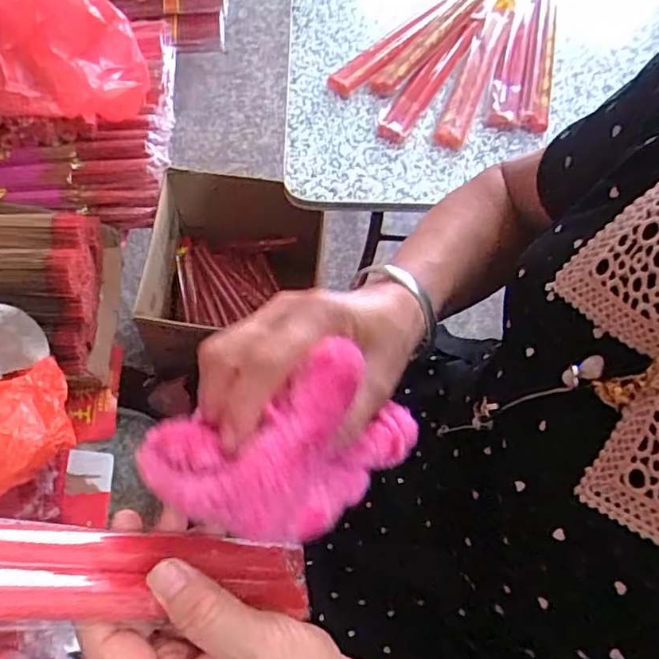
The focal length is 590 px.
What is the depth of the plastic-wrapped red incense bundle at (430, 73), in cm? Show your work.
Endpoints: (471, 16), (385, 140)
True span ~ 19.6 cm
Span in the image = sqrt((471 - 385)**2 + (140 - 16)**2) = 151 px
Depth = focal length * true span / span in the image = 590 * 19.6 / 151 = 76.6 cm
